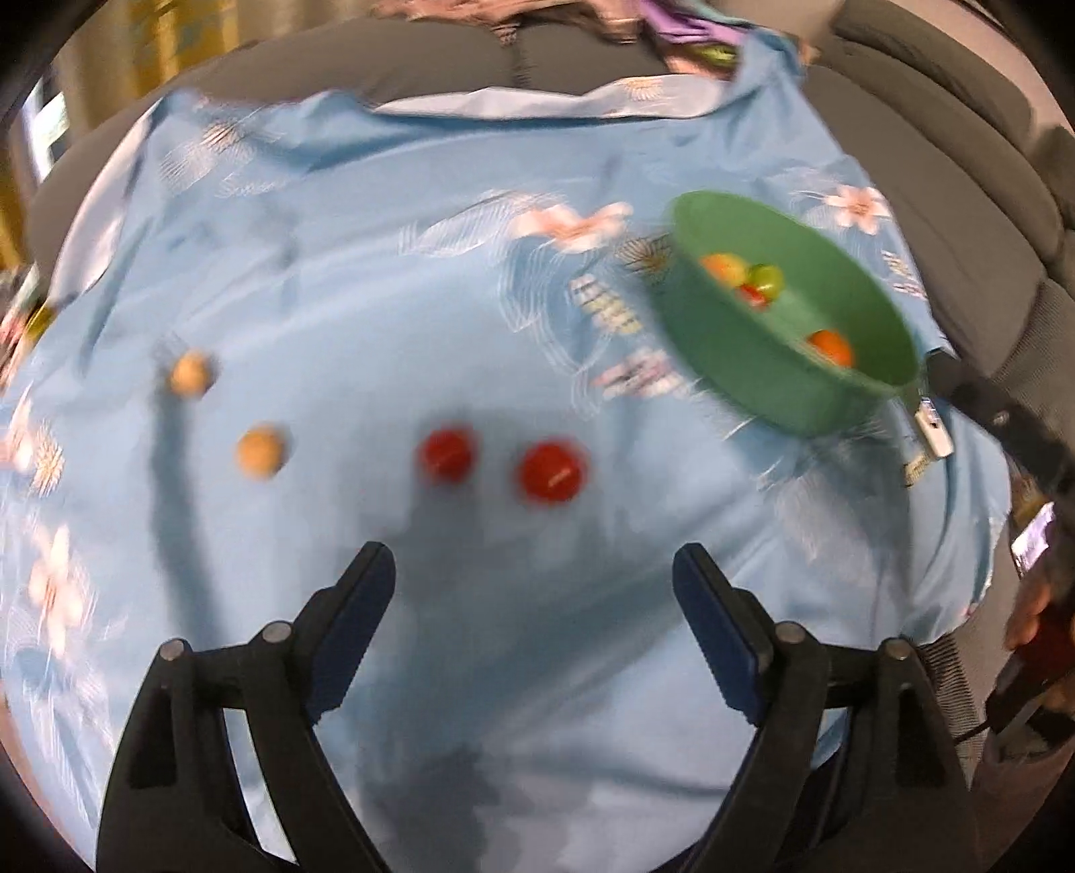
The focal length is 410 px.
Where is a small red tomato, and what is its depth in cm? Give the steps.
Location: (554, 468)
Opposite edges: (518, 471), (586, 471)
Size in pixels = 586 − 518 = 68 px
True size ≈ 3.1 cm
Depth = focal length × true size ÷ size in pixels = 410 × 3.1 ÷ 68 = 18.7 cm
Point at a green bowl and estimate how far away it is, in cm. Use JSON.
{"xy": [759, 358], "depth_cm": 18.8}
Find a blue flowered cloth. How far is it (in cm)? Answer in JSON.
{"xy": [408, 268], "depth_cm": 25.8}
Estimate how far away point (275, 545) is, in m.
0.168
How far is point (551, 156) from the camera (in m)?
0.398
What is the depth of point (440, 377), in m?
0.230
